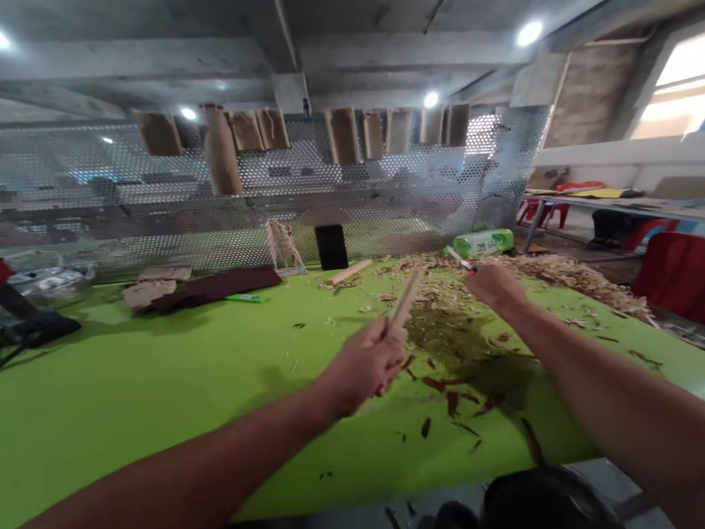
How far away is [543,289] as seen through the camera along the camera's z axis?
0.55 m

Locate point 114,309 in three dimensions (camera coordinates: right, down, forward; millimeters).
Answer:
(-554, 139, 578)

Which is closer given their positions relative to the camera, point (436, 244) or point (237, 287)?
point (237, 287)

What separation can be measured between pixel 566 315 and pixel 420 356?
0.30 meters

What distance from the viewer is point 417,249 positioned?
848 millimetres

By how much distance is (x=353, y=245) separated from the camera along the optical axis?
3.056 ft

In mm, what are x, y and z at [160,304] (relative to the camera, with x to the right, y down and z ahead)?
(-437, 119, 566)

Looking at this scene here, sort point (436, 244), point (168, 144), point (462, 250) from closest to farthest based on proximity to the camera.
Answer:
point (168, 144), point (462, 250), point (436, 244)

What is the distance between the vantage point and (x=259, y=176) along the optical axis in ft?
19.50

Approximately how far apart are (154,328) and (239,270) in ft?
1.01

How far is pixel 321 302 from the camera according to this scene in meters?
0.55

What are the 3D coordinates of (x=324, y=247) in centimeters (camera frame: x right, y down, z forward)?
(-8.2, -6.8, 71.8)

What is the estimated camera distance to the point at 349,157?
590 millimetres

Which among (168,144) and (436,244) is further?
(436,244)

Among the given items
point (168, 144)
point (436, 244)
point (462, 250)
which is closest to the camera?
point (168, 144)

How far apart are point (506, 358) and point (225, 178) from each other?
69.8 centimetres

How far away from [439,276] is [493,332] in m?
0.25

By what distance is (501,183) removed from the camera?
2.291 ft

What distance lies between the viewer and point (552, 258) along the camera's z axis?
0.64 meters

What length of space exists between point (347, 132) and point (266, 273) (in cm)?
52.4

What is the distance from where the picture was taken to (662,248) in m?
0.95

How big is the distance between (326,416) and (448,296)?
15.73 inches

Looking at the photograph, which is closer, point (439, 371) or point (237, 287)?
point (439, 371)
